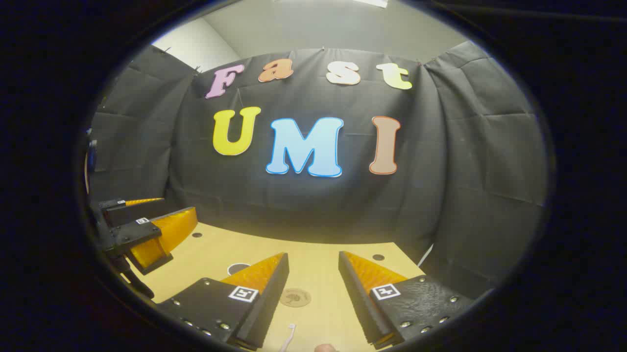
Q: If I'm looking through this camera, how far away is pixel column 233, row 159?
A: 77.5 cm
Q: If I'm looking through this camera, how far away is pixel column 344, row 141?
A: 68.8 cm
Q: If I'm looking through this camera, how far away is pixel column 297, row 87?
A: 70.2 cm
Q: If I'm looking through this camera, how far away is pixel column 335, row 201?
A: 72.1 cm
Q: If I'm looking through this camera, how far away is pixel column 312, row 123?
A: 70.3 cm
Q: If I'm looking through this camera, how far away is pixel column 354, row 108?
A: 67.0 cm
